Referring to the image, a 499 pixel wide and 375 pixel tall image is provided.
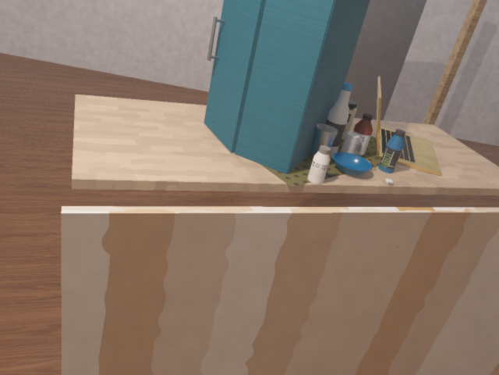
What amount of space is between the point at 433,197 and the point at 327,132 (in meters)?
2.53

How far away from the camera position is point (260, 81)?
118.6 centimetres

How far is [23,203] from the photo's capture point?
2.40 metres

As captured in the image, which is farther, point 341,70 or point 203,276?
point 341,70

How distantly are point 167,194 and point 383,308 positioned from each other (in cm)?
188.3

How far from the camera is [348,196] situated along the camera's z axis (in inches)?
127.34

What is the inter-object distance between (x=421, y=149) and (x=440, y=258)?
2.200ft

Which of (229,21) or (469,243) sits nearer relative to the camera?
(469,243)

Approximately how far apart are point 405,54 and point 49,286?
254.9 centimetres

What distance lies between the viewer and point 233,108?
126.6 centimetres

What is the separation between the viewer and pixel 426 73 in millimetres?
4615

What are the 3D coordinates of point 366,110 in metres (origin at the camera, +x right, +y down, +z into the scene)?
(0.815, -0.537, 3.147)

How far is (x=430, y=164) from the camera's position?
1515 millimetres

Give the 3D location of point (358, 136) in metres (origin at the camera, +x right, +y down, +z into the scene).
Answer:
(0.337, -0.158, 1.395)

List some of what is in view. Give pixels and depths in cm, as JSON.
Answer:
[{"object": "cylinder", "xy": [350, 142], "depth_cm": 139.4}, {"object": "laptop", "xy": [414, 146], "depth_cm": 164.0}]

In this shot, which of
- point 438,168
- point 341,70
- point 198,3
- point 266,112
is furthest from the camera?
point 198,3

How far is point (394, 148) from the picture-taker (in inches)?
53.89

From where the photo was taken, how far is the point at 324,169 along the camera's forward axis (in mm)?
1224
